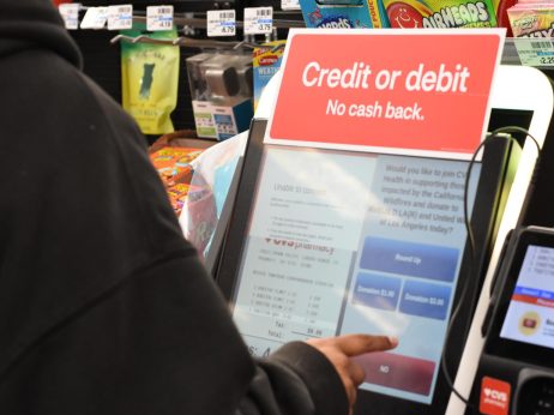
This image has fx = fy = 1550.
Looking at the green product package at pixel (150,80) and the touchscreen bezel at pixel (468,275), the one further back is the green product package.
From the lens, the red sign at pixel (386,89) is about 1.99m away.
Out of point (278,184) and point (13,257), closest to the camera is point (13,257).
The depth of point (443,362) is 1.82m.
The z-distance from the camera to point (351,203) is 1.99m.
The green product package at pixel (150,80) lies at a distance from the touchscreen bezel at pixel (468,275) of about 1.69m.
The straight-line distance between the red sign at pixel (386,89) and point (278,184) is 0.20m.
